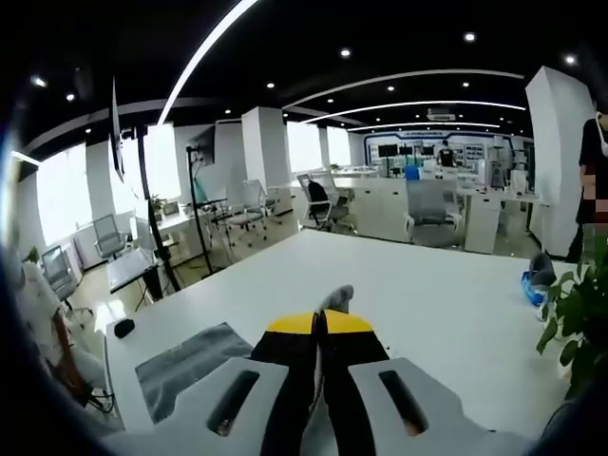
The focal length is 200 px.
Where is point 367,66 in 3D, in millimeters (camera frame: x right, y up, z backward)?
(909, 2693, -2611)

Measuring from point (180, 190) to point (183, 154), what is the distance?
0.870m

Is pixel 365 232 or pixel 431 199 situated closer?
pixel 431 199

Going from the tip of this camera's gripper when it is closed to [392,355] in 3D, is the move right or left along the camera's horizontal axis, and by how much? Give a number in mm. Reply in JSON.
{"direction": "right", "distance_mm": 158}

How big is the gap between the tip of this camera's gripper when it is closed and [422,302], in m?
0.497

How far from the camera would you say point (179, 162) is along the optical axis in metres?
3.760

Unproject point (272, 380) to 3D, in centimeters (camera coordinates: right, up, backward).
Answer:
(-1.2, -4.6, -4.5)

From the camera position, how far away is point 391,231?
8.376 ft

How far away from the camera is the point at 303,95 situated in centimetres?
387.8

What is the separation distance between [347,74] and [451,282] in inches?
150.61

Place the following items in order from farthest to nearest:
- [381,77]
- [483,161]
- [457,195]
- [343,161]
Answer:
1. [343,161]
2. [381,77]
3. [483,161]
4. [457,195]

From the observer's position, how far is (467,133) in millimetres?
4414

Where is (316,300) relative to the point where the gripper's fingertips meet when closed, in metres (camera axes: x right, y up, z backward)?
(-0.004, -0.179, -0.443)

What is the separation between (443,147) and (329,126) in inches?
132.48

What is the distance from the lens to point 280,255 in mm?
904

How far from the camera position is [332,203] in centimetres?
253.9

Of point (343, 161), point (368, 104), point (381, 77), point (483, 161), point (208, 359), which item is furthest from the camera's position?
point (343, 161)

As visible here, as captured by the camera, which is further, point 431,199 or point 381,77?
point 381,77

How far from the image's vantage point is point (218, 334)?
0.434 meters

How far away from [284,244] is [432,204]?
1.743 m

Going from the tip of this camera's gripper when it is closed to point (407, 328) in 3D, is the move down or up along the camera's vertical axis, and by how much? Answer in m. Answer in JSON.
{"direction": "down", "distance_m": 0.207}

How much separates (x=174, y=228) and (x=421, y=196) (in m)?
2.700

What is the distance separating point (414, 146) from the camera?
487.5 cm

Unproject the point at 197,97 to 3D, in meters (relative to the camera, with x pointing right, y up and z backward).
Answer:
(-2.350, 2.507, -2.954)

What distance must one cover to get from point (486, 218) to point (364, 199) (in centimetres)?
170.0

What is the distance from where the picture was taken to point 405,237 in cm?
244.3

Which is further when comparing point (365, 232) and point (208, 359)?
point (365, 232)
